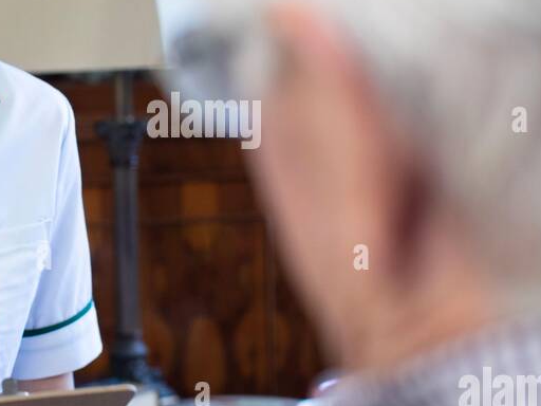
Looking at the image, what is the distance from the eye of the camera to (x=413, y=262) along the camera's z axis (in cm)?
42

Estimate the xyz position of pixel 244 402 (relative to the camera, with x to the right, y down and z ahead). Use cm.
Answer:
(-3, 26, 189)

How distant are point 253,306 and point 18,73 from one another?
1.48m

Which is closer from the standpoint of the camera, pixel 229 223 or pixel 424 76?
pixel 424 76

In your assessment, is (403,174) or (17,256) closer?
(403,174)

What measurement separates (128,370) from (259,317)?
707 millimetres

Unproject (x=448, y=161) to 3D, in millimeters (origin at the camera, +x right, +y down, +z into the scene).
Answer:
(49, -12, 400)

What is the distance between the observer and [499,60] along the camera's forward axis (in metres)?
0.39

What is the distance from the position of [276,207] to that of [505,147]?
8 centimetres

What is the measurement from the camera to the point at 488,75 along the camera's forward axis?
39 cm

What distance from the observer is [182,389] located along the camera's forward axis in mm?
2508

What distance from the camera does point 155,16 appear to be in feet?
5.82

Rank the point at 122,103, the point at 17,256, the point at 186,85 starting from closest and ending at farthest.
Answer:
the point at 186,85, the point at 17,256, the point at 122,103

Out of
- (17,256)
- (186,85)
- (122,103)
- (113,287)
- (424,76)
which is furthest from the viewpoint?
(113,287)

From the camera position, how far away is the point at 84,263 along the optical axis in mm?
1128

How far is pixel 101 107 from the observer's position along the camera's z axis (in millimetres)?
2445

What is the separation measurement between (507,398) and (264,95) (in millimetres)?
111

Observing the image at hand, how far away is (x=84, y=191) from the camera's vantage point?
97.8 inches

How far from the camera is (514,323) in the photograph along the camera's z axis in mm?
413

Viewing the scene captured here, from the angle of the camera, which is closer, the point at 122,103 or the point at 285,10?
the point at 285,10

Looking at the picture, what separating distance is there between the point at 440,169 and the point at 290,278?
2174 millimetres

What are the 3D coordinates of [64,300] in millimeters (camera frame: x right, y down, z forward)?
(-159, 76, 1108)

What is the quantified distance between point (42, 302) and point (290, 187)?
71 centimetres
